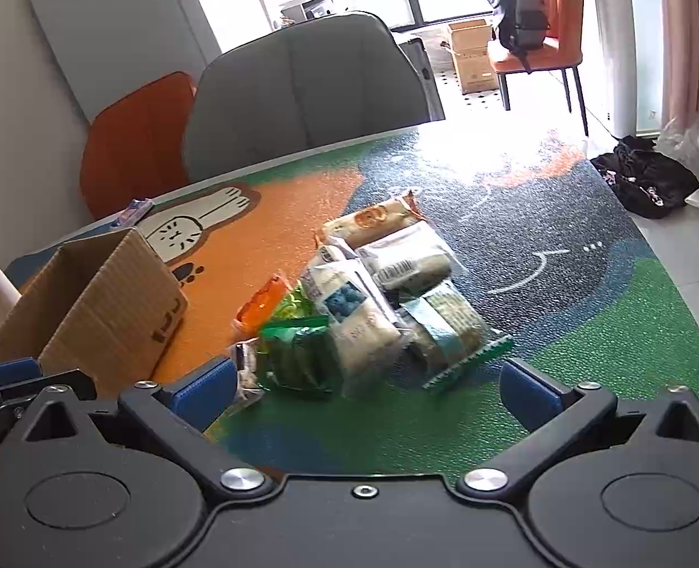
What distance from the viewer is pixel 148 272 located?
339 millimetres

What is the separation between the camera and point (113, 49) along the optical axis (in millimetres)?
880

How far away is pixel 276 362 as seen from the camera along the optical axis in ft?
0.911

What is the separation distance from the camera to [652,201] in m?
1.212

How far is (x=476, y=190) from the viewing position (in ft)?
1.277

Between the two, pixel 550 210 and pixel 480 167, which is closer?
pixel 550 210

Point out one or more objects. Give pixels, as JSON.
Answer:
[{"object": "clear-wrapped white pastries", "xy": [358, 321]}]

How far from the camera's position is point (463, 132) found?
48.5 cm

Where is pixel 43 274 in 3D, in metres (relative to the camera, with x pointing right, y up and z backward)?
(-0.337, 0.005, -0.366)

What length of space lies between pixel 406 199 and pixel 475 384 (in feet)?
0.648

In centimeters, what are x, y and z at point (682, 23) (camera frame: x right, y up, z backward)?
(127.2, 98.0, -95.5)

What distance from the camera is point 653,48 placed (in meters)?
1.182

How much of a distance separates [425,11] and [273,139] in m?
2.665

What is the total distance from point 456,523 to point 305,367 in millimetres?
228

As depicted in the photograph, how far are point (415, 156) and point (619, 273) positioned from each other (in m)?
0.283

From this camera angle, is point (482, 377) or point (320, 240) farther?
point (320, 240)

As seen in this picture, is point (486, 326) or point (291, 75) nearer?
point (486, 326)

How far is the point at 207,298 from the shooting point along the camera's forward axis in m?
0.401
